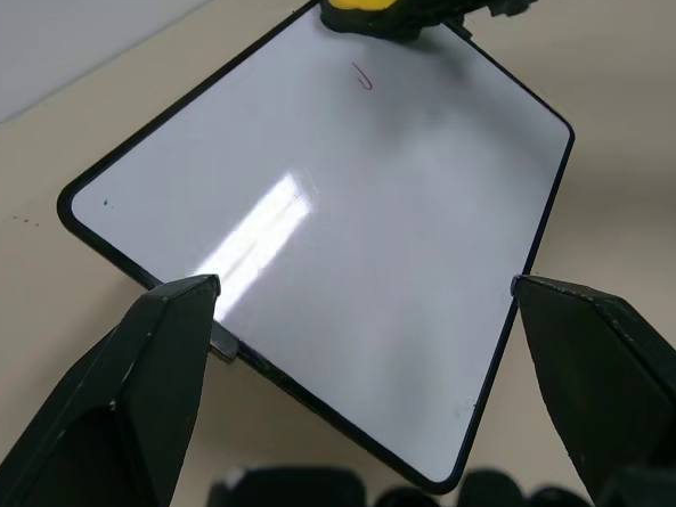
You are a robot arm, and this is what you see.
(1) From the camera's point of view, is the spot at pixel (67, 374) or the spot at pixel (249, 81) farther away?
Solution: The spot at pixel (249, 81).
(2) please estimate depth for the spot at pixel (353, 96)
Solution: 24.7 cm.
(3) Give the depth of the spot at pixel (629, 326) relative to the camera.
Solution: 7.1 cm.
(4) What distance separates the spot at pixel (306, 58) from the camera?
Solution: 24.2 cm.
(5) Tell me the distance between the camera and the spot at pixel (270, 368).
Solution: 17.3 cm.
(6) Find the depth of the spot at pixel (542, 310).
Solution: 9.5 cm.
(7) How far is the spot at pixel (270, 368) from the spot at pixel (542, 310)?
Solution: 10.9 cm.
